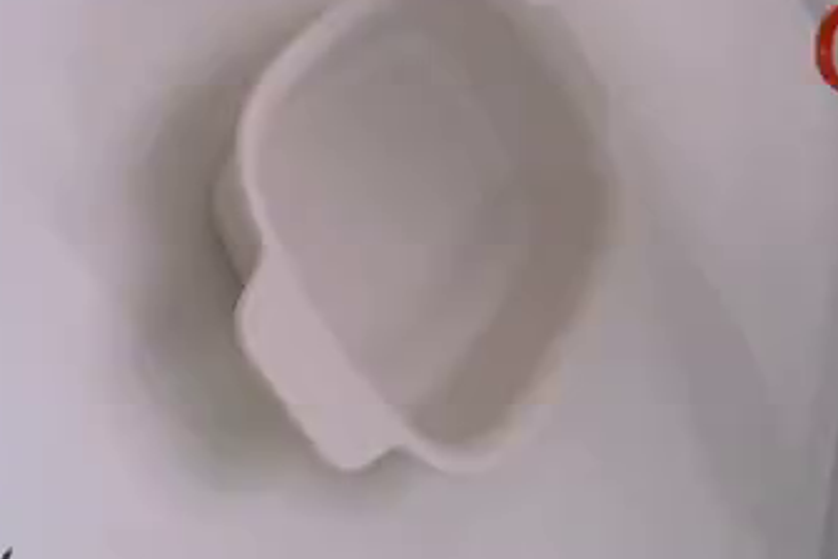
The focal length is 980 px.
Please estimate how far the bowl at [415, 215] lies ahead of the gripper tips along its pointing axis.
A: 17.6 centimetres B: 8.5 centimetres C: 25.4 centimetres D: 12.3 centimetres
C
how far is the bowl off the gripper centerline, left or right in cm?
1.8 centimetres left.
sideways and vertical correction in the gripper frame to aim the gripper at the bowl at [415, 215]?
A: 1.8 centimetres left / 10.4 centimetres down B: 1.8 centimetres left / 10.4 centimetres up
A
